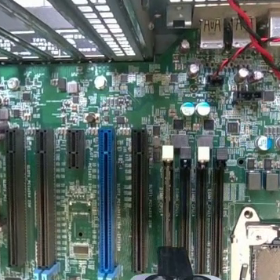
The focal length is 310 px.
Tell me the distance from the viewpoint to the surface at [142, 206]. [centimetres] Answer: 19.2 centimetres, roughly.
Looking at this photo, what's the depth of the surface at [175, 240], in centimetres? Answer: Depth: 19.6 centimetres.
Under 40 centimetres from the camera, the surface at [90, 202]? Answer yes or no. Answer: Yes
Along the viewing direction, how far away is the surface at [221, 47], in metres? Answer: 0.174 metres or so.
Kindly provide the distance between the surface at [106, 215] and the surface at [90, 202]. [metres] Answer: I'd say 0.016 metres.
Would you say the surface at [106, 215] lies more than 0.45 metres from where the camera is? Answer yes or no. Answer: No
